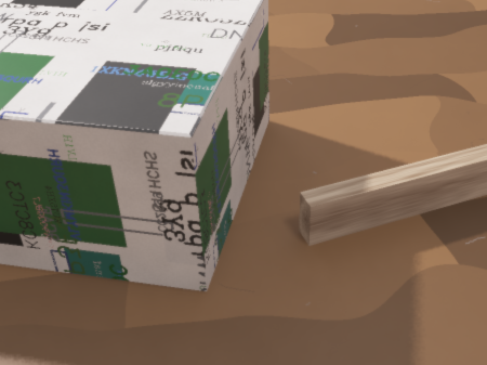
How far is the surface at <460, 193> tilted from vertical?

0 deg.

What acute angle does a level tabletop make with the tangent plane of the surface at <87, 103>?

0 deg.

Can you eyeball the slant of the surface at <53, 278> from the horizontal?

0 deg.

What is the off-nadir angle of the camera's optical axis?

53 deg.

